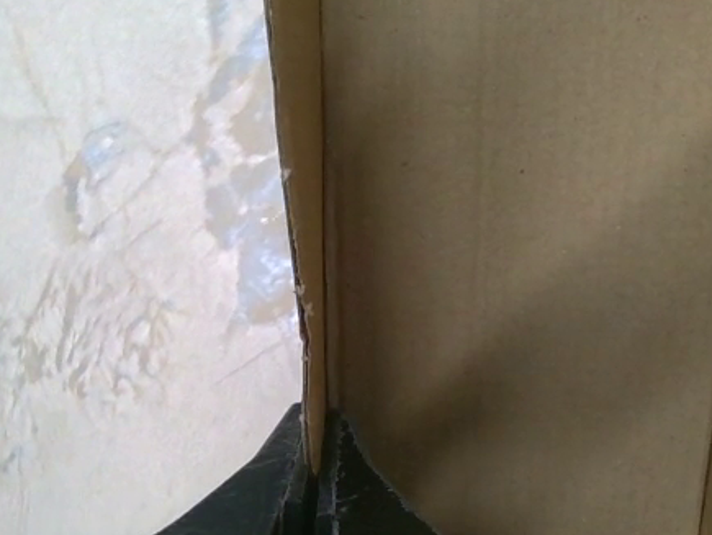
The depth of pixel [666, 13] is 5.1 inches.
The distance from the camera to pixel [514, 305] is 5.9 inches.
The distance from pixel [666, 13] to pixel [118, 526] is 10.4 inches.
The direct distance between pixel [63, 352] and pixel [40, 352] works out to 0.6 inches.
